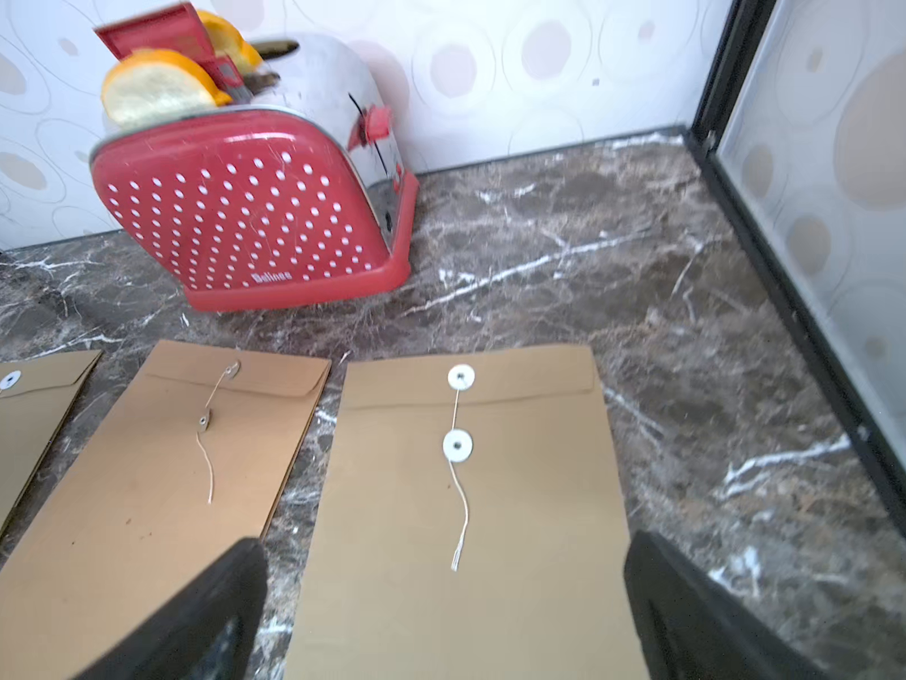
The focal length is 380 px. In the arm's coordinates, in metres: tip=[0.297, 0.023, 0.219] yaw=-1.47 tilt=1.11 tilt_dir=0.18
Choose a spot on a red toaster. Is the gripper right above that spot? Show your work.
Red toaster: pixel (253, 216)
Spot straight below the gripper: (496, 609)
Offset right in the image ~ -0.194 m
Offset up in the image ~ 0.268 m
Image right, in the arm's axes = (cos(yaw), sin(yaw)) = (cos(-1.47), sin(-1.47)) = (0.101, -0.995)
Image up, in the arm's axes = (-sin(yaw), cos(yaw)) = (0.995, 0.101)
Move = offset right * image right + offset up * image up = -0.194 * (0.101, -0.995) + 0.268 * (0.995, 0.101) = (0.247, 0.220) m
Target = tip + move = (0.297, 0.023) + (0.247, 0.220) = (0.544, 0.243) m
Length of the move = sqrt(0.247**2 + 0.220**2) = 0.331 m
Lined up (within 0.02 m)? 0.331 >= 0.02, so no
